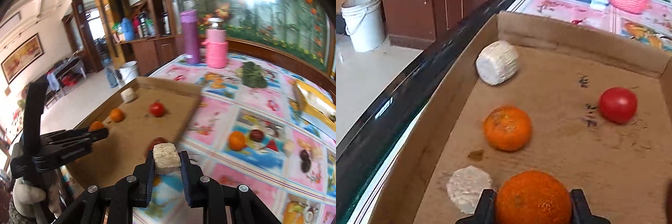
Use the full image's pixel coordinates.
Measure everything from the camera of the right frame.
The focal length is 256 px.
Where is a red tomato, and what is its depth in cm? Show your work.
Location: (618, 105)
Edges: (613, 123), (622, 87)
Apparent size = sqrt((622 - 613)**2 + (123 - 87)**2) = 37 px
Real size ~ 3.1 cm
Depth = focal length * real size / apparent size = 256 * 3.1 / 37 = 21.4 cm
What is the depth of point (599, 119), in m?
0.214
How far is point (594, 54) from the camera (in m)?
0.271
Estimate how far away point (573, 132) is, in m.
0.202
